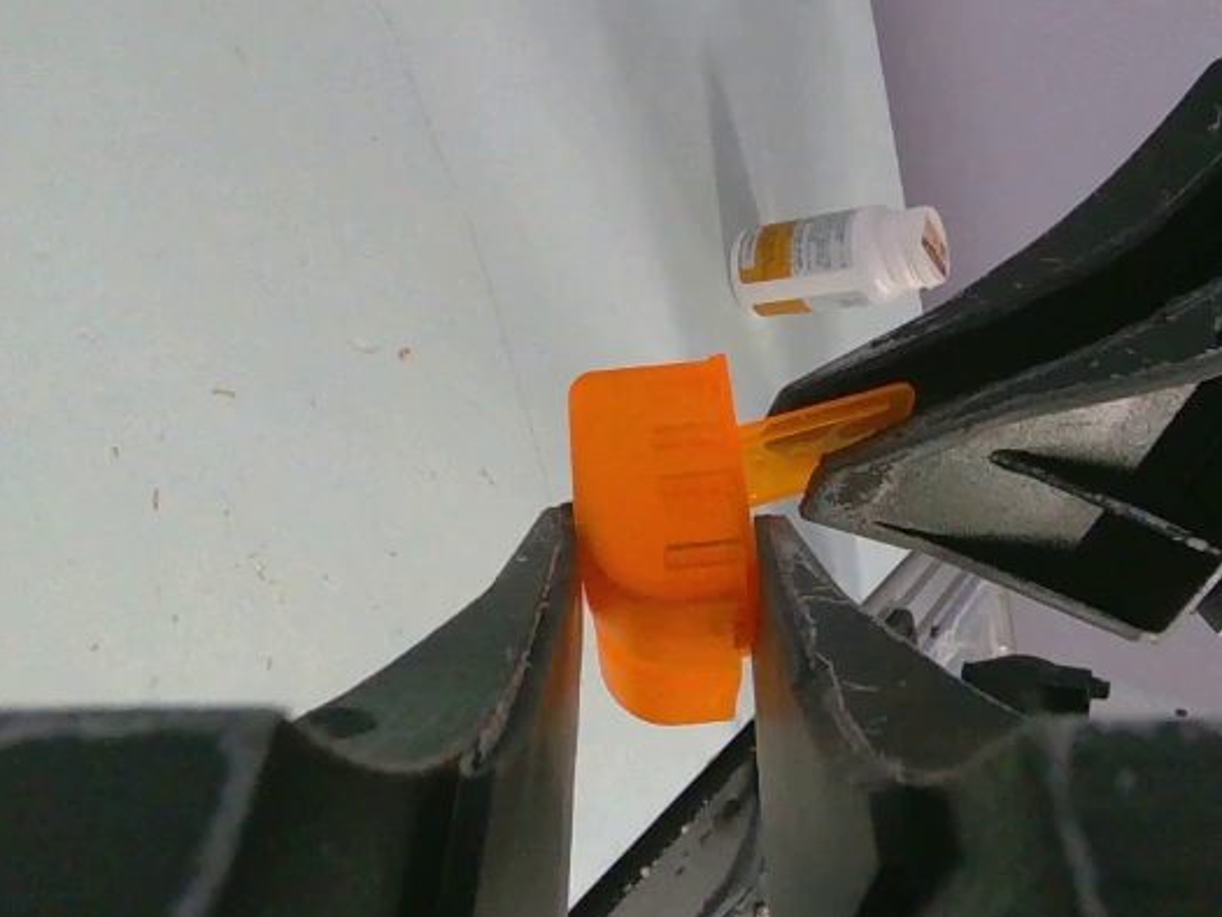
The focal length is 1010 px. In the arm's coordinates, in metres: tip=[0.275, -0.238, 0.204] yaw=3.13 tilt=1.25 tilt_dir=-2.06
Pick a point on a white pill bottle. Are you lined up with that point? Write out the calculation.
White pill bottle: at (857, 257)
Going straight down, the gripper lands at: (77, 545)
Gap right in the image ≈ 0.316 m
Gap up in the image ≈ 0.141 m
Image right, in the arm's axes = (cos(yaw), sin(yaw)) = (cos(3.13), sin(3.13)) = (-1.000, 0.012)
Image up, in the arm's axes = (-sin(yaw), cos(yaw)) = (-0.012, -1.000)
Move = gap right × image right + gap up × image up = 0.316 × (-1.000, 0.012) + 0.141 × (-0.012, -1.000) = (-0.318, -0.137) m
Target = tip + move = (0.275, -0.238) + (-0.318, -0.137) = (-0.043, -0.375) m
Distance to move = √((-0.318)² + (-0.137)²) = 0.346 m
Lined up (within 0.02 m)? 0.346 ≥ 0.02, so no
